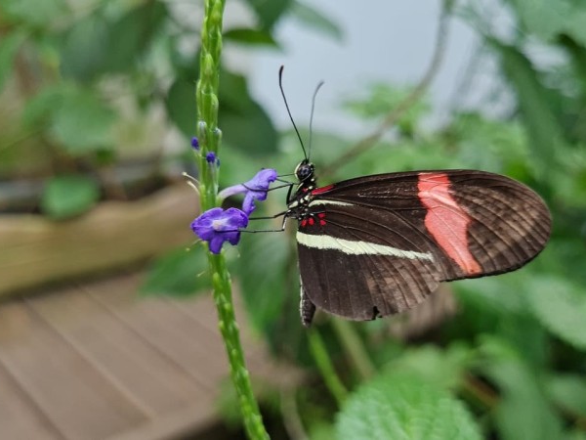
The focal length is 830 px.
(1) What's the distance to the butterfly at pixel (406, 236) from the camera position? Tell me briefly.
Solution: 5.3 in or so.
